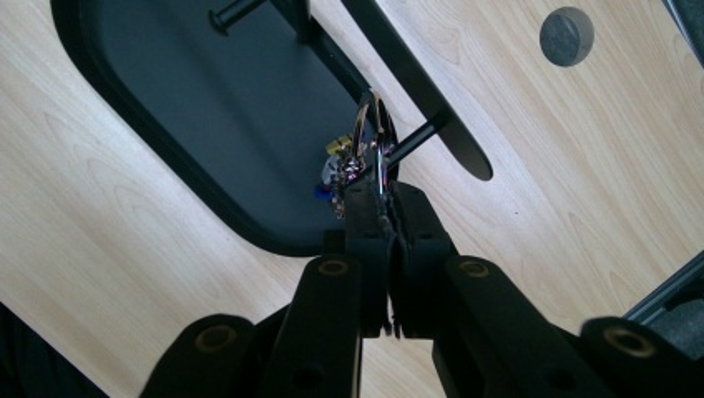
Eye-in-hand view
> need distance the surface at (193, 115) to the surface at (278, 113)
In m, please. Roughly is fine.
0.07
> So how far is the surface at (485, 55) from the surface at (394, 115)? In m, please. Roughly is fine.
0.10
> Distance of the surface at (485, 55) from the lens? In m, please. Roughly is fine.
0.31
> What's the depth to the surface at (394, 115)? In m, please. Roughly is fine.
0.31
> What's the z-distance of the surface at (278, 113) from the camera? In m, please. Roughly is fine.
0.30
